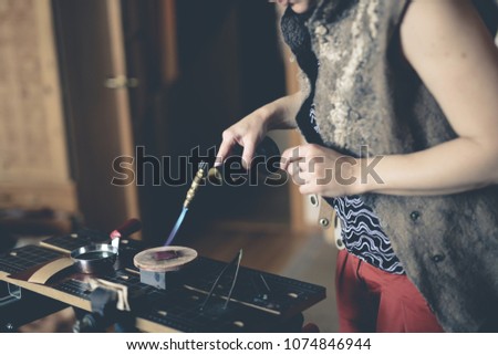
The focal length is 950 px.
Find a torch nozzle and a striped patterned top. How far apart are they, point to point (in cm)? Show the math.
Torch nozzle: at (196, 183), depth: about 148.4 cm
Striped patterned top: at (348, 206), depth: about 140.5 cm
Gap across the image: about 23.1 cm
Depth gap = 148.4 - 140.5 = 7.9 cm
Total distance = sqrt(gap across the image^2 + depth gap^2) = sqrt(23.1^2 + 7.9^2) = 24.4 cm
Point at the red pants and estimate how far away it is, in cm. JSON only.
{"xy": [379, 300], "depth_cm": 144.5}
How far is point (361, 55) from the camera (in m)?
1.285
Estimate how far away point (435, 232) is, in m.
1.310
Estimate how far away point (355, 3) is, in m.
1.294
